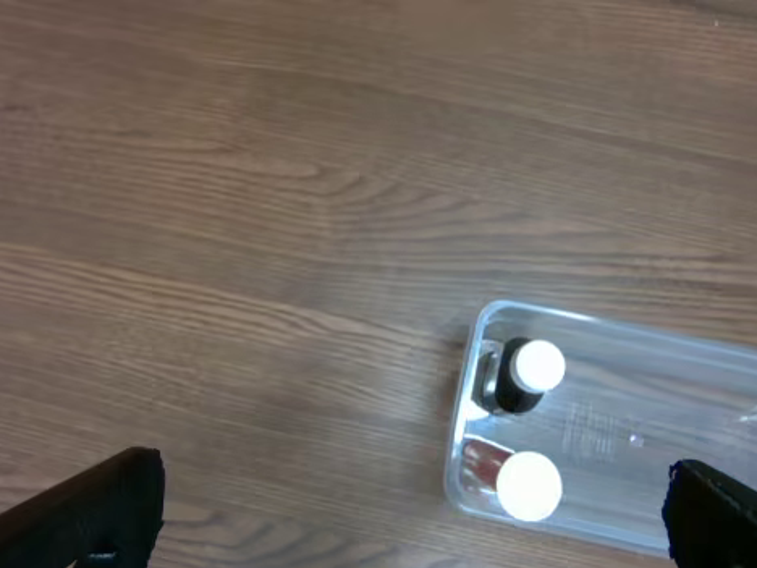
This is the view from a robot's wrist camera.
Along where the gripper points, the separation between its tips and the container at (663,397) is 0.28 m.
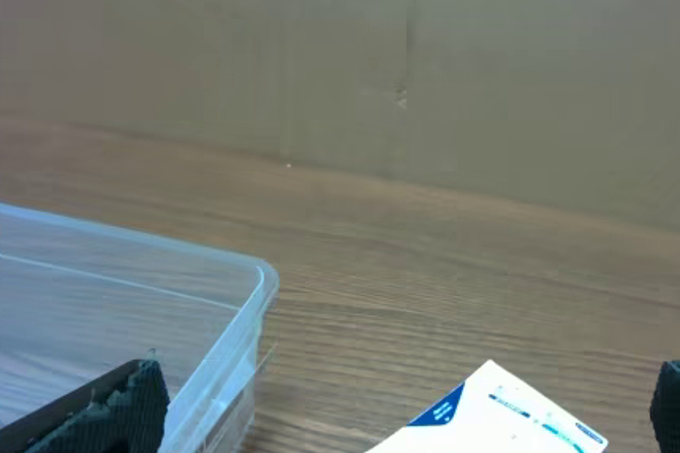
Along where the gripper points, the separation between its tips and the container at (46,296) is 0.19 m.
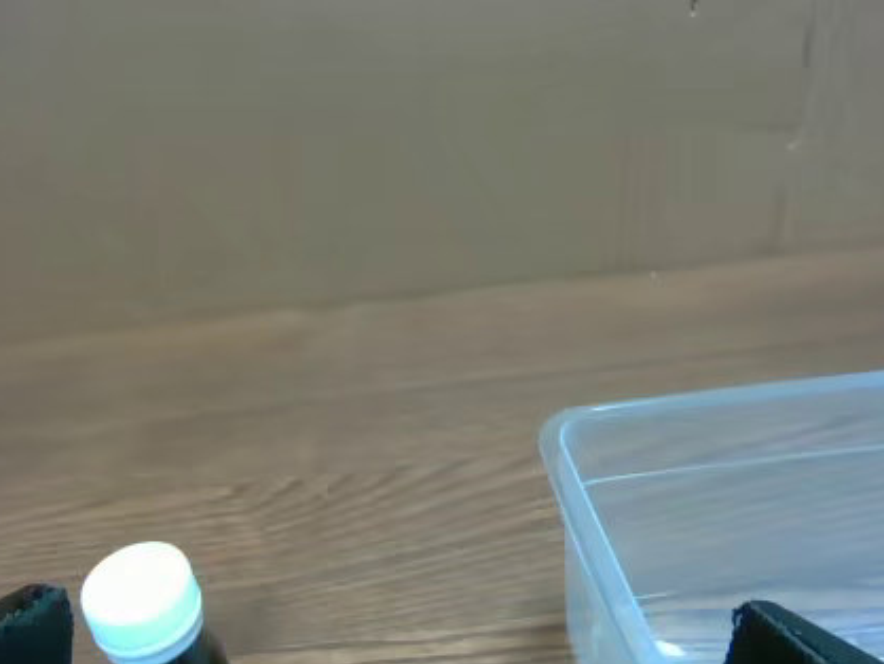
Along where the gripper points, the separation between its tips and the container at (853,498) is 0.16 m.
